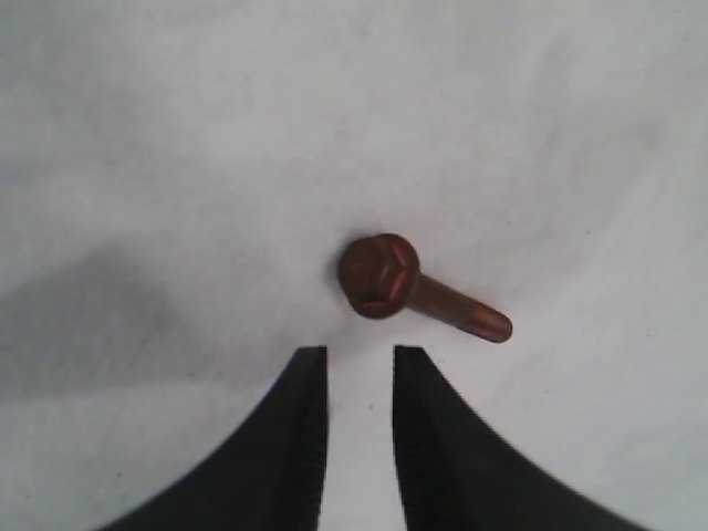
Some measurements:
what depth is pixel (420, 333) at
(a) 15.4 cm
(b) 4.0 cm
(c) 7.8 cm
(a) 15.4 cm
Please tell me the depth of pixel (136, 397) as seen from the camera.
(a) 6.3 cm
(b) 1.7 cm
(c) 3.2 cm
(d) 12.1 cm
(d) 12.1 cm
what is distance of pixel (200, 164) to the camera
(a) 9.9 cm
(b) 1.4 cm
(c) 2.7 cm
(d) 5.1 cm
(a) 9.9 cm
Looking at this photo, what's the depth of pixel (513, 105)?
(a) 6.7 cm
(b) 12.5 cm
(b) 12.5 cm
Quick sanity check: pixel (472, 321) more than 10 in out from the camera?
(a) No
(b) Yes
(a) No
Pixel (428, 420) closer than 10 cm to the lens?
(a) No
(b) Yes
(b) Yes
